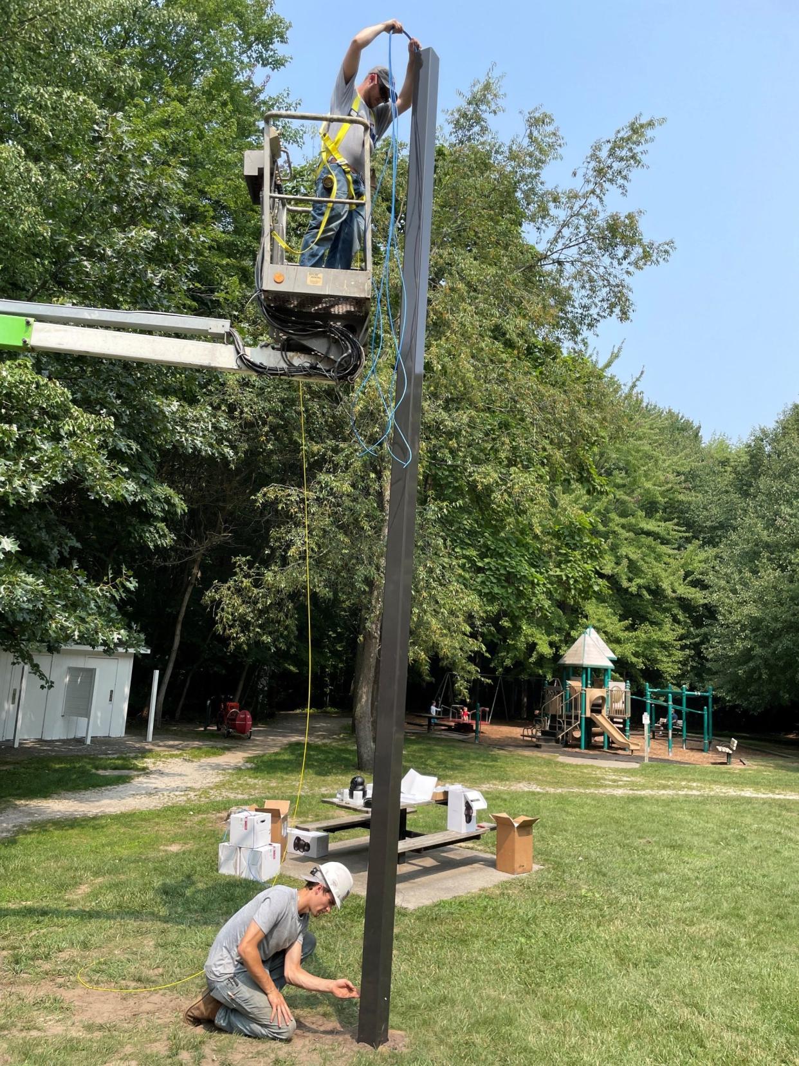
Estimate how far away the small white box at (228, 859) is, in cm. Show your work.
Endpoints: (228, 843), (227, 876)
Real span ≈ 29.0 cm
Apparent span = √((228 - 227)² + (876 - 843)²) = 33 px
Focal length ≈ 850 px
Distance from the camera = focal length · real span / apparent span = 850 · 29.0 / 33 = 747.0 cm
